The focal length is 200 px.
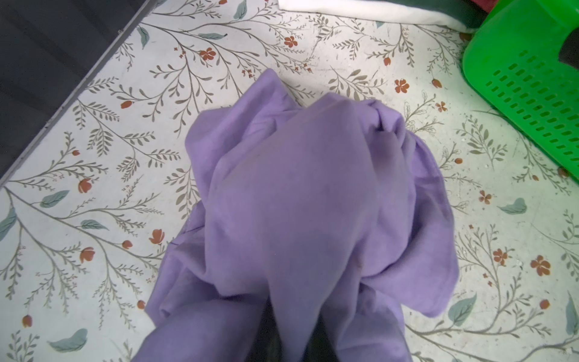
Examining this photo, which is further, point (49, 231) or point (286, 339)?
point (49, 231)

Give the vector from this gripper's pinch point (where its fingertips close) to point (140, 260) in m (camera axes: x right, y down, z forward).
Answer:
(-0.124, 0.012, 0.076)

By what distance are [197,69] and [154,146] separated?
0.087 metres

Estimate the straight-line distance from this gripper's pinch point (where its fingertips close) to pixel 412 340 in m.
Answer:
0.139

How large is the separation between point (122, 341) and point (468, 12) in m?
0.436

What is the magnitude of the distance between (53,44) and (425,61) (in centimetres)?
40.8

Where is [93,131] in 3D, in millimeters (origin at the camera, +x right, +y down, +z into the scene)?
(-187, -44, 193)

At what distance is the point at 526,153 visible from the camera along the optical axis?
0.668 feet

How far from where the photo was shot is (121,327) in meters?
0.159

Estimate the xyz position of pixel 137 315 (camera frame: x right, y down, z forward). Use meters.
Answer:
(-0.121, 0.100, 0.161)

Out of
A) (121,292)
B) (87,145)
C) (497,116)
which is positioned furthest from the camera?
(497,116)

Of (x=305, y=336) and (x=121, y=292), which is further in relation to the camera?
(x=121, y=292)

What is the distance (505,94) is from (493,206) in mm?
99

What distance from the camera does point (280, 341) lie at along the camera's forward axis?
69 mm

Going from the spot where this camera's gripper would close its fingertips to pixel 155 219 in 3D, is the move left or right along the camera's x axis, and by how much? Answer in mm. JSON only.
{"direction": "left", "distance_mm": 116}

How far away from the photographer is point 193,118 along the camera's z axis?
20.0 cm

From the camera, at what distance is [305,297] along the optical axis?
3.02 inches

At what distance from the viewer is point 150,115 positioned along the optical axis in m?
0.199

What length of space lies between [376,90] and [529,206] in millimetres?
176

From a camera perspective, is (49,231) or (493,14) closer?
(49,231)

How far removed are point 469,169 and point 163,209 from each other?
0.950 ft

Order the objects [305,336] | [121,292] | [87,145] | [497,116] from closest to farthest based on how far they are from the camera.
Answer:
[305,336] → [121,292] → [87,145] → [497,116]

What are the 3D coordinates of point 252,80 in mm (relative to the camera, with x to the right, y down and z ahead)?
(-38, -97, 211)

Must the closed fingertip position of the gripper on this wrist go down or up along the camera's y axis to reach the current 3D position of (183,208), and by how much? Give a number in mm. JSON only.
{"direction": "up", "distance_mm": 28}

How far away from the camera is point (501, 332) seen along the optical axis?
0.166 m

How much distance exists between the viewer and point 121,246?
172 mm

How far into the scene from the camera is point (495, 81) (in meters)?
0.190
